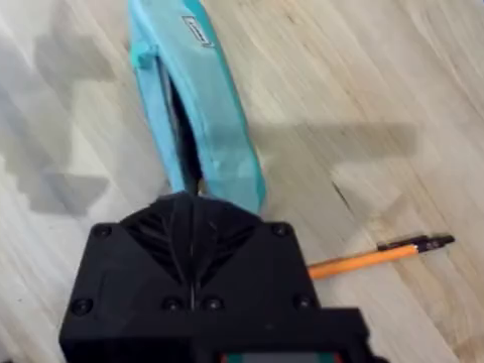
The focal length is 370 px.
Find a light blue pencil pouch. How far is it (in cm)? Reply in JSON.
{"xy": [188, 89], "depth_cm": 27.6}
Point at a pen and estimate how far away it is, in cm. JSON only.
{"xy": [393, 251], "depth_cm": 34.4}
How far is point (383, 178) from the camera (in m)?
0.348
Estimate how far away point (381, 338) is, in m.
0.362
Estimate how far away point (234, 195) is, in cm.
30.1
